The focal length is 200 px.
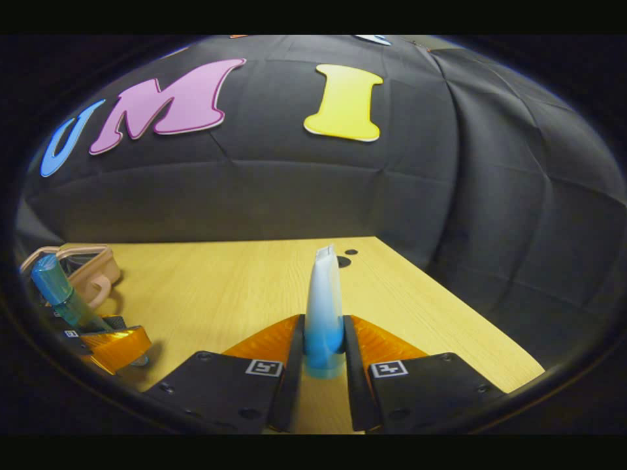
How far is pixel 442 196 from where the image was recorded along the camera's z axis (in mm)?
491

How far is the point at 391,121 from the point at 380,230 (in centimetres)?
34.3

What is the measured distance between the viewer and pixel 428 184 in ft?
1.515

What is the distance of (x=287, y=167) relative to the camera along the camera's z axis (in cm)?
39.4

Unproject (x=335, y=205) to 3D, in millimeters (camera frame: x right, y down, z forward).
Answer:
(51, -79, 466)

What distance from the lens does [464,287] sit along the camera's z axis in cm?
47.6

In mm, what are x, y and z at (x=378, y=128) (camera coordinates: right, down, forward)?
(144, -282, 369)

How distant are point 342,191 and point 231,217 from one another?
26.7cm

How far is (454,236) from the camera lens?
501 millimetres

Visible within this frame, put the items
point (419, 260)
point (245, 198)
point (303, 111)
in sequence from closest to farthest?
point (303, 111), point (245, 198), point (419, 260)

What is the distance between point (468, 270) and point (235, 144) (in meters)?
0.738

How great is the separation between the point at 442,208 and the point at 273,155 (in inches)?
20.21

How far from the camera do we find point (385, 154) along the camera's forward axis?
406 millimetres

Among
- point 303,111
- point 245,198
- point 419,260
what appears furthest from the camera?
point 419,260

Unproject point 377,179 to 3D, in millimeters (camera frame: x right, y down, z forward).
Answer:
(152, -153, 441)

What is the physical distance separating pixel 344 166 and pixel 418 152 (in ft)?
0.690

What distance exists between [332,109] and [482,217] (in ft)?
1.695

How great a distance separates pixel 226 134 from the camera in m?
0.325

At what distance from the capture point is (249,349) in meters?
0.082

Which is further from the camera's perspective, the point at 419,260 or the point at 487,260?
the point at 419,260

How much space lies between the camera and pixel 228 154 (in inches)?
13.82

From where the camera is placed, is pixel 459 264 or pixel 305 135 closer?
pixel 305 135

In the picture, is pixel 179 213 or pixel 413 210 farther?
pixel 413 210
